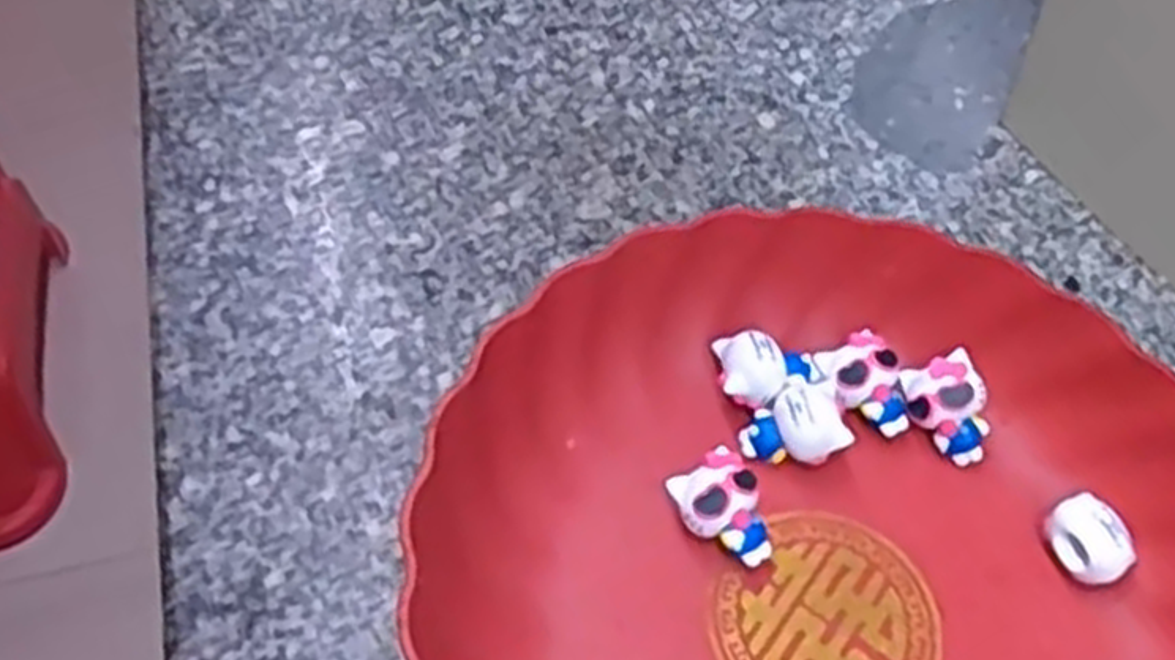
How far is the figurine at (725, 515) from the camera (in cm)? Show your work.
Edge pixels: (695, 465), (759, 568)
Physical span ~ 3.8 cm
Span in pixels = sqrt((759 - 695)**2 + (568 - 465)**2) = 121 px
Focal length ~ 1220 px
Distance = focal length * physical span / span in pixels = 1220 * 3.8 / 121 = 38.3 cm
